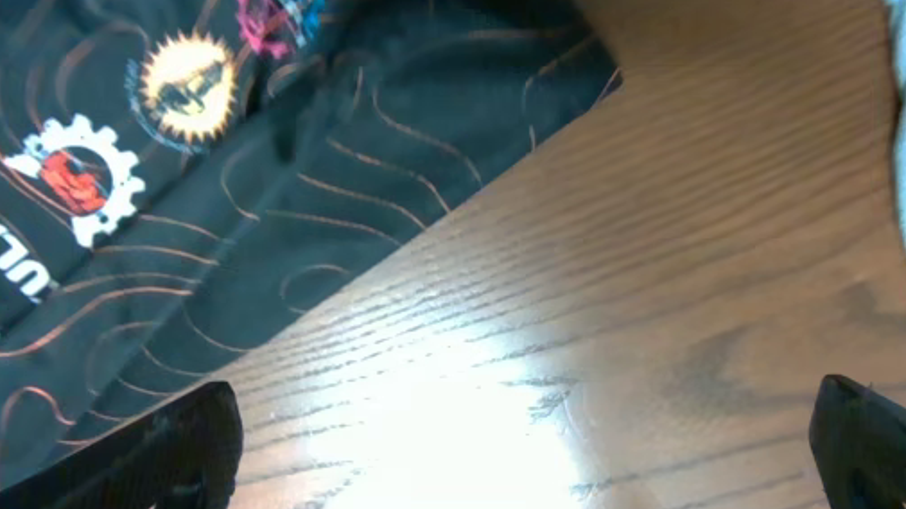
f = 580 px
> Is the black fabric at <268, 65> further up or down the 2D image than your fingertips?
Up
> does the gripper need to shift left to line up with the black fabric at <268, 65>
Yes
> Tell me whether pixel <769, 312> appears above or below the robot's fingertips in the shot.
Above
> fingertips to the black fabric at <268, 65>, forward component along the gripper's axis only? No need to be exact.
15 centimetres
